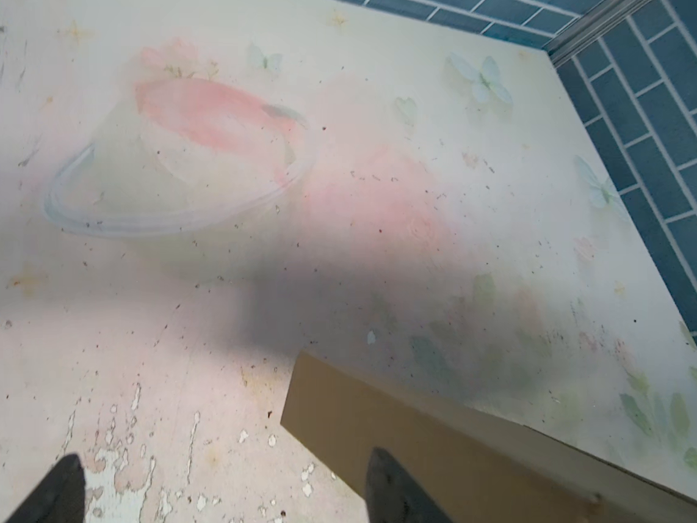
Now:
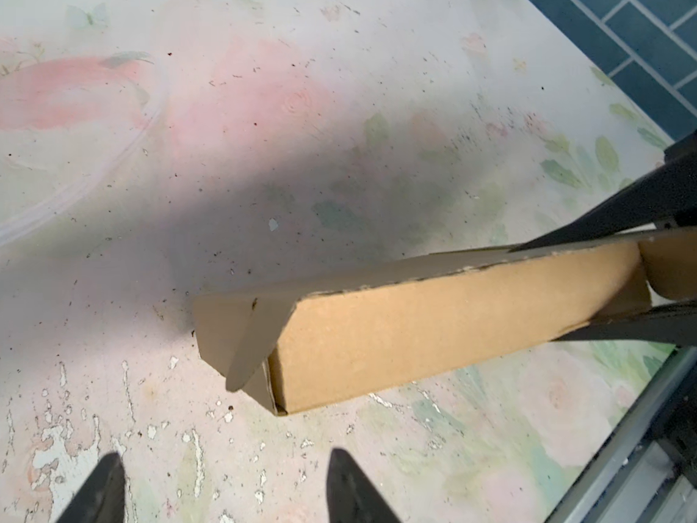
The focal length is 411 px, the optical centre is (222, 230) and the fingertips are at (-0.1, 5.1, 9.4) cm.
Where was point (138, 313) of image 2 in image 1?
[225, 368]
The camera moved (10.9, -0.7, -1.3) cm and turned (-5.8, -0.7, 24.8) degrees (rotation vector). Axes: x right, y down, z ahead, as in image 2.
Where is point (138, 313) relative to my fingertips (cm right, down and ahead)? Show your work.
In image 1: (225, 368)
Lens distortion: small
With the camera's turn undone = (225, 368) rotated by (5.8, 0.7, -24.8) degrees = (277, 310)
Disparity in x = 277 - 138 = 139 px
Pixels from centre = 277 - 222 = 55 px
Depth = (focal length * move right - pixels from centre * move ahead) / disparity = (411 * 10.9 - 55 * (-1.3)) / 139 = (4479.9 - (-71.5)) / 139 = 4551.4 / 139 = 32.7 cm
Right of the camera: about -6.7 cm
Down from the camera: about 6.1 cm
Offset = (right, down, depth) - fingertips = (-6.7, 6.1, 32.7) - (-0.1, 5.1, 9.4) = (-6.6, 1.0, 23.3) cm
Between the fingers? no
